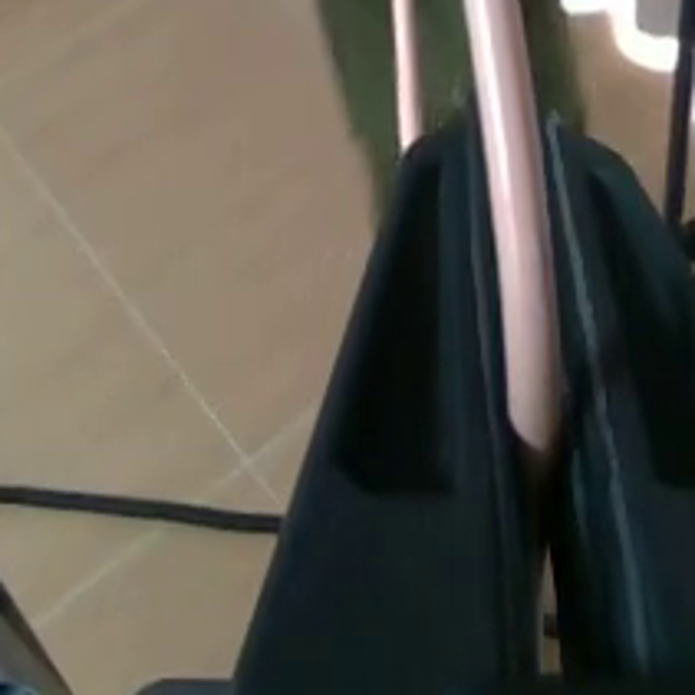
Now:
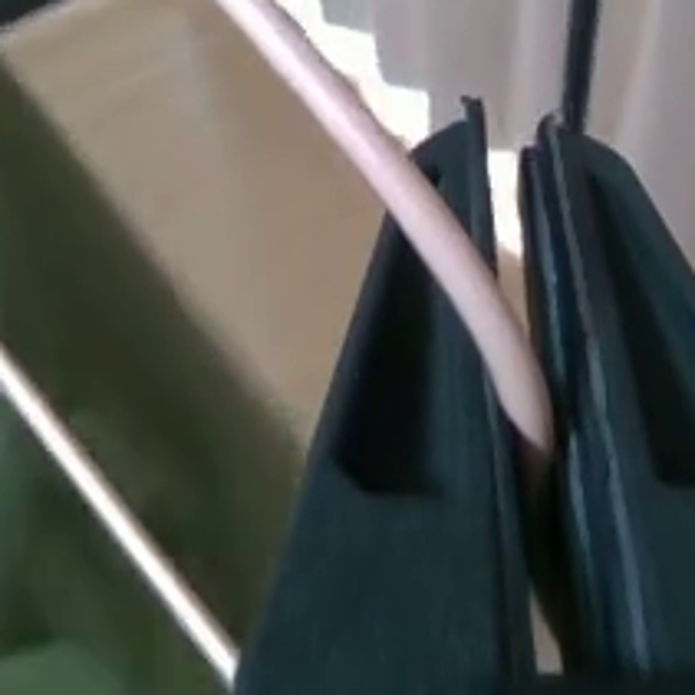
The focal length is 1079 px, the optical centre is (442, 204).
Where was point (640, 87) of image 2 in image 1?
out of view
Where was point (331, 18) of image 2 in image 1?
out of view
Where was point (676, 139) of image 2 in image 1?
out of view
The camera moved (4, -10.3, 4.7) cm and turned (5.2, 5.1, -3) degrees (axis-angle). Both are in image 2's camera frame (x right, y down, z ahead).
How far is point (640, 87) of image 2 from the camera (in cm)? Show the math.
Match in image 1: out of view, so can't triangulate
Depth by eye ≈ 109.1 cm
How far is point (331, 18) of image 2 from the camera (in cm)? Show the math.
Match in image 1: out of view, so can't triangulate
Depth by eye ≈ 147.9 cm
